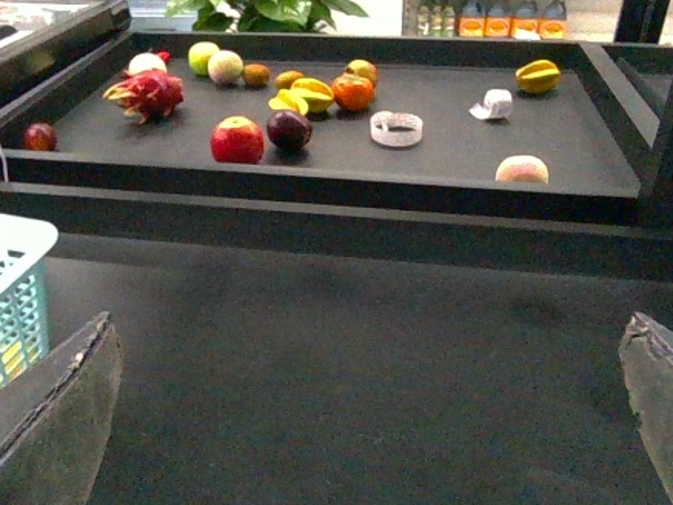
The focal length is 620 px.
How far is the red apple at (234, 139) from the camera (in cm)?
108.2
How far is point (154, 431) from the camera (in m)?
0.608
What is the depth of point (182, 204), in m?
0.857
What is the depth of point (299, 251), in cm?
85.5
